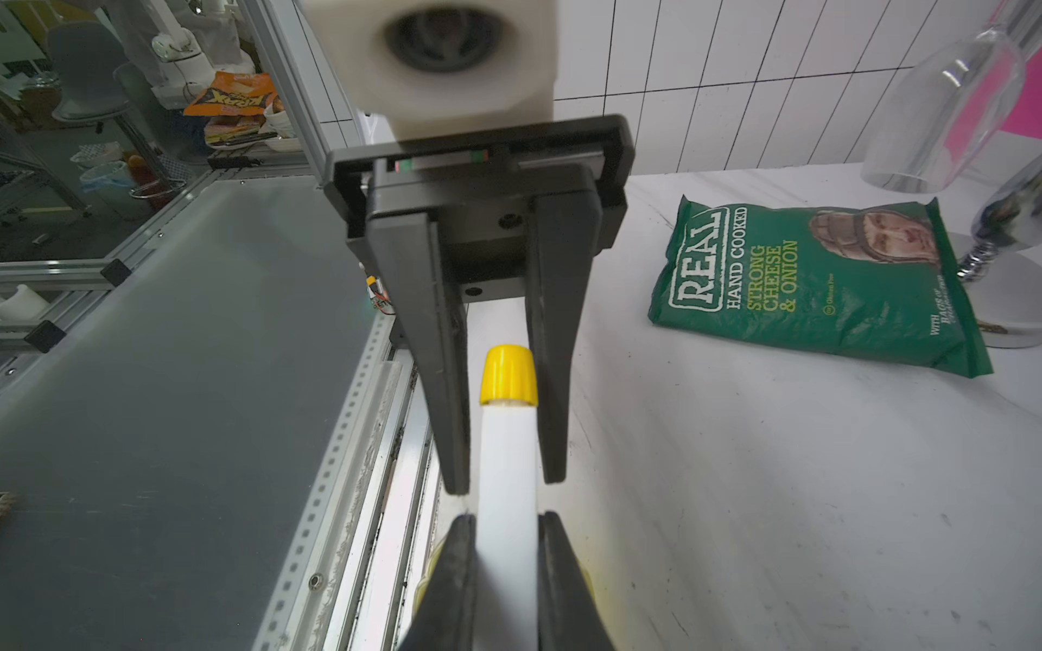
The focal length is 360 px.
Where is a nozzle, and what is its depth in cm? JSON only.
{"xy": [508, 375], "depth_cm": 9.4}
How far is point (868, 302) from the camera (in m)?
0.319
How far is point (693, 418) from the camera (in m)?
0.316
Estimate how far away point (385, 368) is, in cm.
38.3
